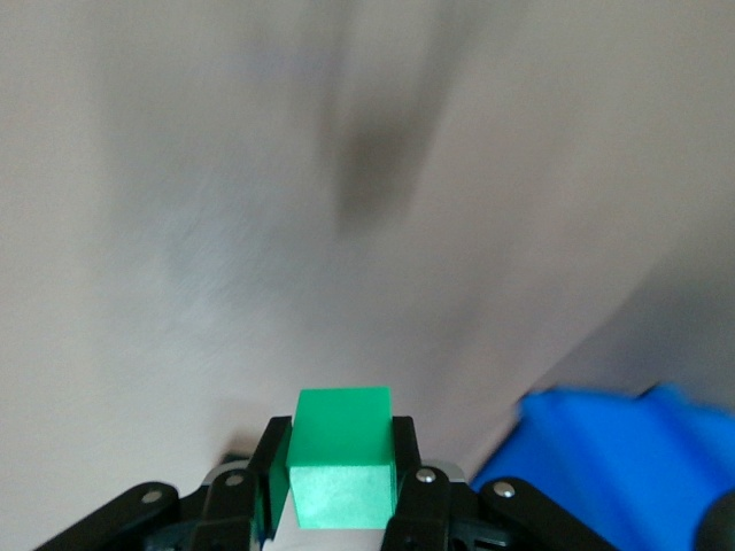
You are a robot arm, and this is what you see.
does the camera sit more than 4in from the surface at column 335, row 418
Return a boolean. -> True
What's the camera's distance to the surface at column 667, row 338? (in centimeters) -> Approximately 35.3cm.
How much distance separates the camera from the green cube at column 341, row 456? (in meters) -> Approximately 0.147m.
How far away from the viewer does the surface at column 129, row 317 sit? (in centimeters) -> Approximately 26.3cm.
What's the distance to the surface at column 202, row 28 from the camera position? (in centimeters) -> Approximately 18.1cm.
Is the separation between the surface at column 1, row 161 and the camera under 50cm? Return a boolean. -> True
